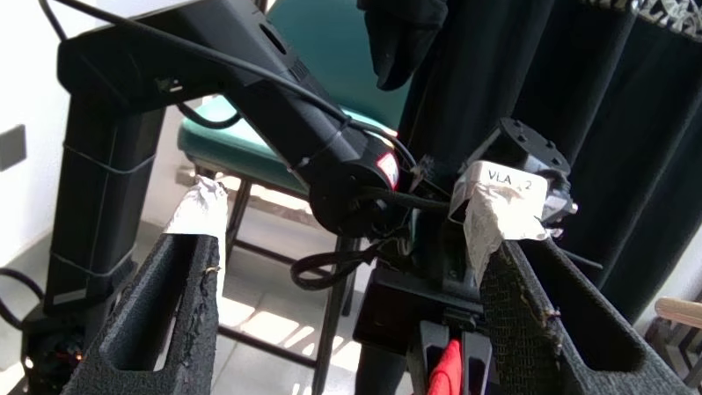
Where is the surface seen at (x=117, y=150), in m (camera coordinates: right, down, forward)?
(-0.177, -0.035, 0.419)

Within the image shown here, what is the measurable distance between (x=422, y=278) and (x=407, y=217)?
4.5cm

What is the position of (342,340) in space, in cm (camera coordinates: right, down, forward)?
(-2.5, 38.6, 153.0)

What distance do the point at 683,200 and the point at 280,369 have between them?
1.020 meters

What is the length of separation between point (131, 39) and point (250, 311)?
1.249m

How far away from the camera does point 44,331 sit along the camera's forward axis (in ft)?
1.661

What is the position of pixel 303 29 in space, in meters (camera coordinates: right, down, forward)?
(-0.112, -0.383, 1.314)

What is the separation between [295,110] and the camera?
386 millimetres

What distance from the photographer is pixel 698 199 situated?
628 millimetres

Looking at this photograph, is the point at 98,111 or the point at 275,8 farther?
the point at 275,8

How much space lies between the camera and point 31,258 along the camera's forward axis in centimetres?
150.8

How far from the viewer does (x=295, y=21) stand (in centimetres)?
131.4

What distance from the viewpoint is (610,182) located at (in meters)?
0.583

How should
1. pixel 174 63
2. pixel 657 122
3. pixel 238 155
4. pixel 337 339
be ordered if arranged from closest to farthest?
pixel 174 63 < pixel 657 122 < pixel 238 155 < pixel 337 339

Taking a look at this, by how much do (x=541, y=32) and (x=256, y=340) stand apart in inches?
44.77

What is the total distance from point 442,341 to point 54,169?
1479 millimetres

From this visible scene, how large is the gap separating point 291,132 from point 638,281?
0.470m

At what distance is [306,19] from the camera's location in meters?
1.308

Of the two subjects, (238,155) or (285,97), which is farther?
(238,155)

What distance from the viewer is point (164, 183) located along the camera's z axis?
1.693 m

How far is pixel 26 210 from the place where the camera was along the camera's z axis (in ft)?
4.764

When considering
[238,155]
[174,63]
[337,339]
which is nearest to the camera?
[174,63]

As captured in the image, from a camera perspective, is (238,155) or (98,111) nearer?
(98,111)
